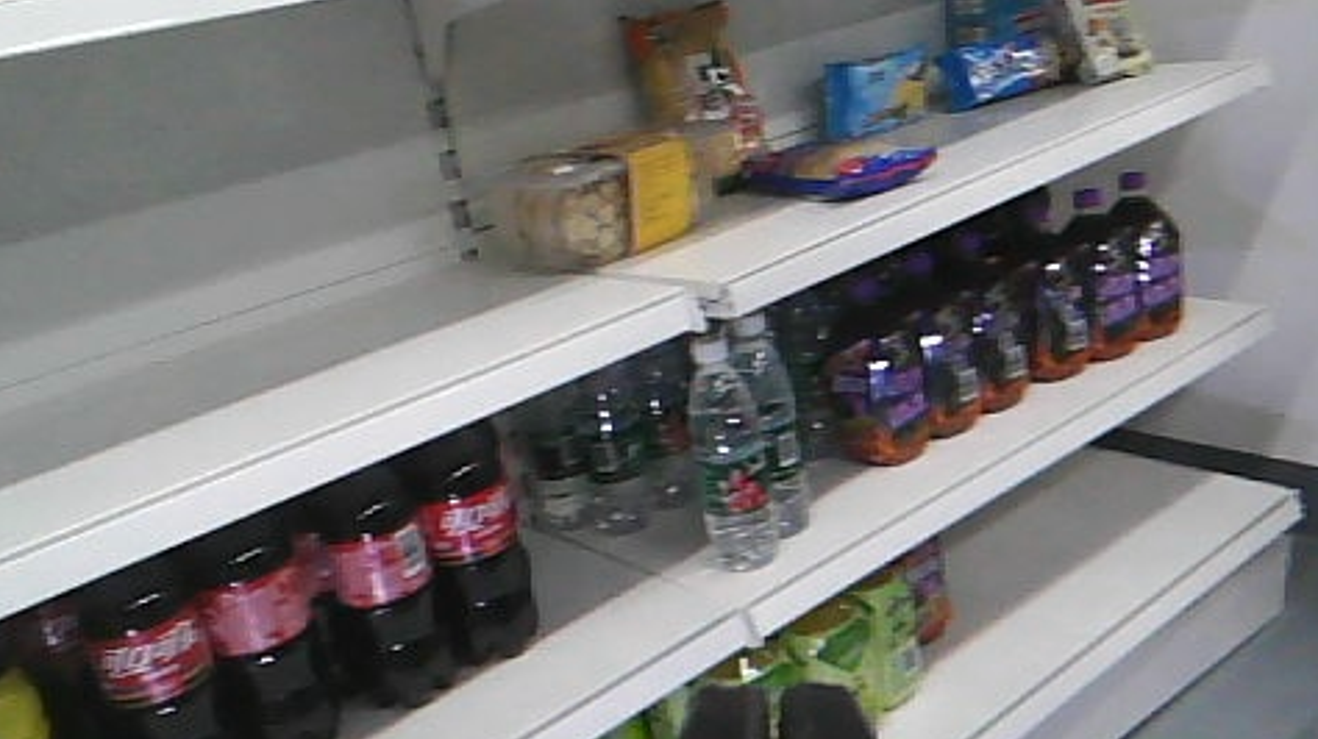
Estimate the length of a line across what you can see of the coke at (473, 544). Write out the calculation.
Real span ~ 7.3 cm
Endpoints: (431, 555), (518, 534)
Span in the image = sqrt((518 - 431)**2 + (555 - 534)**2) = 89 px
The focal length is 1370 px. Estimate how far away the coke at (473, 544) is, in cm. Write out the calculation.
Depth = focal length * real span / span in the image = 1370 * 7.3 / 89 = 112.4 cm
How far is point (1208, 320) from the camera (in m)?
1.74
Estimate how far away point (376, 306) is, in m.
1.20
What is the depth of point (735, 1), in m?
1.56
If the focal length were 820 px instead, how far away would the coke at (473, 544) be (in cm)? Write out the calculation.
Depth = focal length * real span / span in the image = 820 * 7.3 / 89 = 67.3 cm
